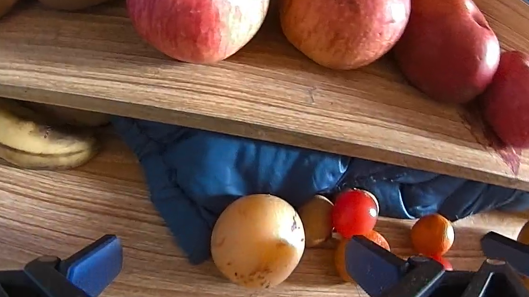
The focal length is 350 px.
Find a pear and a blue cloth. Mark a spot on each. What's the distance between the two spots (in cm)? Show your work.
Pear: pixel (257, 242), depth ~ 15.4 cm
Blue cloth: pixel (231, 171), depth ~ 17.3 cm
Offset across the image ~ 3.3 cm
Depth offset = 17.3 - 15.4 = 1.9 cm
Distance = sqrt(offset across the image**2 + depth offset**2) = sqrt(3.3**2 + 1.9**2) = 3.8 cm
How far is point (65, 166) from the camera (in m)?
0.184
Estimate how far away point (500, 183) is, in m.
0.176
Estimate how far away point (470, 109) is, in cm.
19.1
